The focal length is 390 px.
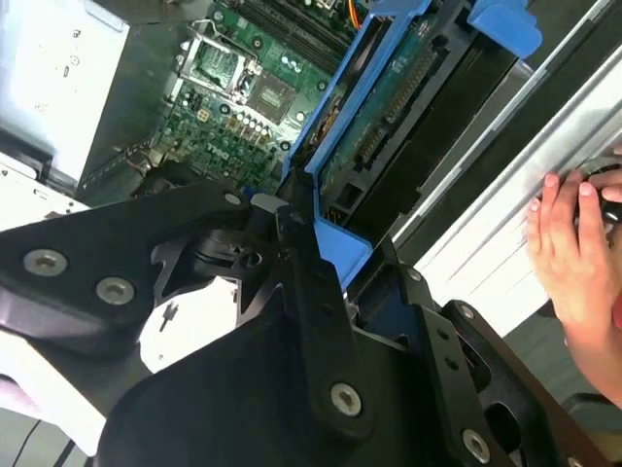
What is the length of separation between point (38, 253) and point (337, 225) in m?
0.086

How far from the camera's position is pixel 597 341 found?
474mm

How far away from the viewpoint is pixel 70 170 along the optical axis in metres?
0.300

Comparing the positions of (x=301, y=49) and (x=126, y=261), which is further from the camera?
(x=301, y=49)

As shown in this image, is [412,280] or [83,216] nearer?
[83,216]

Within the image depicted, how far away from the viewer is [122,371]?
2.58 inches

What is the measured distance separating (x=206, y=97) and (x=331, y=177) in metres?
0.314

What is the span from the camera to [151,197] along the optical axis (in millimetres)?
93

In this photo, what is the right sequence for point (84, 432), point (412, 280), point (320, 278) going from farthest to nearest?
point (412, 280) > point (320, 278) > point (84, 432)

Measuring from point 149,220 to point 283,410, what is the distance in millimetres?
50

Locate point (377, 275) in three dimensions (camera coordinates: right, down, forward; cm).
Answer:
(2.3, 1.5, 13.0)

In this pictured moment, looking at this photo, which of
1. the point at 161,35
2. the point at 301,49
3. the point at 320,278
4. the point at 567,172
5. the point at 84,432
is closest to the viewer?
the point at 84,432

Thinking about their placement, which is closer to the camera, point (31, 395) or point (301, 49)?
point (31, 395)

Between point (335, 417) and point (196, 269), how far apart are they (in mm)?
58

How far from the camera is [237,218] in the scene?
0.357 ft

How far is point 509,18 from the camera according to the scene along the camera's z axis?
9.9 cm

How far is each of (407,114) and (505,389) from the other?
0.080 m

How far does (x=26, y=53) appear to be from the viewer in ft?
0.846

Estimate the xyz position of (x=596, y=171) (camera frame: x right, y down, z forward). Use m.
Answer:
(0.310, -0.065, 0.411)

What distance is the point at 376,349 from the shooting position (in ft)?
0.283

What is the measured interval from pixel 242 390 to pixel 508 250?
507 mm

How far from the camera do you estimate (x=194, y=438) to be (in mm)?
55

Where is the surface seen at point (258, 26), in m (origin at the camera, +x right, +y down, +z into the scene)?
(-0.048, -0.194, 0.363)
